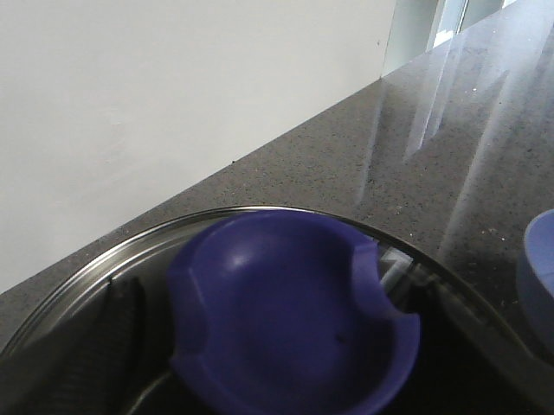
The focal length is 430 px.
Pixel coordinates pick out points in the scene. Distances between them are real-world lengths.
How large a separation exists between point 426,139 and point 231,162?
0.26m

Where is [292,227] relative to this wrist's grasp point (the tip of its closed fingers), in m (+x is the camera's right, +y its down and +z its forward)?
(0.004, -0.023, 0.003)

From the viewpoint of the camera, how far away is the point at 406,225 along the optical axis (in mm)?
424

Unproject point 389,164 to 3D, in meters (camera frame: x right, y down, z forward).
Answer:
(0.134, -0.031, 0.510)

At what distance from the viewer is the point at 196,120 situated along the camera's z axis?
0.41 m

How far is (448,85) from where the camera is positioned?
27.84 inches

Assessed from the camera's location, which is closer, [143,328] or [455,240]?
[143,328]

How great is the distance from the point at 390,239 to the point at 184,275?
0.11 m

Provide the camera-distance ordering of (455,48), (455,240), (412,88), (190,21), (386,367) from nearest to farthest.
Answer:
(386,367) < (190,21) < (455,240) < (412,88) < (455,48)

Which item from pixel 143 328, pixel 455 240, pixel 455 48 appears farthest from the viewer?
pixel 455 48

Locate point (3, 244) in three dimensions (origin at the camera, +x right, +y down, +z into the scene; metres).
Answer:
(-0.201, 0.039, 0.315)

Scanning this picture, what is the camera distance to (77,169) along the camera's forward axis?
0.34 metres

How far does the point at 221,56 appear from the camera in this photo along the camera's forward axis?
40.9 centimetres

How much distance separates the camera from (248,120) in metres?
0.48

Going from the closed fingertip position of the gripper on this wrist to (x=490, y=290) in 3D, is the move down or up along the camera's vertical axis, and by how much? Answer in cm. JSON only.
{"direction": "down", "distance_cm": 5.1}

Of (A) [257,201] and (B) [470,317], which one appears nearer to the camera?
(B) [470,317]

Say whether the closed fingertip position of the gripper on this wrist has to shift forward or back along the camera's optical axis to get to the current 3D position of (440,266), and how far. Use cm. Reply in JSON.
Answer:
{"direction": "forward", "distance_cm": 6.3}

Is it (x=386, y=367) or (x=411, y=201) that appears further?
(x=411, y=201)

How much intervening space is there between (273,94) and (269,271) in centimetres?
40.8

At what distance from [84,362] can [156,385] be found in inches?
3.81

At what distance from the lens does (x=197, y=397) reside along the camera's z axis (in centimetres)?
8.7

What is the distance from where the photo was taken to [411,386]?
111mm

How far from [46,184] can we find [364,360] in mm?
299

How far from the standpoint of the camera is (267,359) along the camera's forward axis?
97 mm

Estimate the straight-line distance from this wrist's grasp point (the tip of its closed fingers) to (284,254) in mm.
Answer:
16

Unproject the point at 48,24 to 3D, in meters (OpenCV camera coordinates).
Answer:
(-0.150, -0.108, 0.282)

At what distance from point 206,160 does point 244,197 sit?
0.187 ft
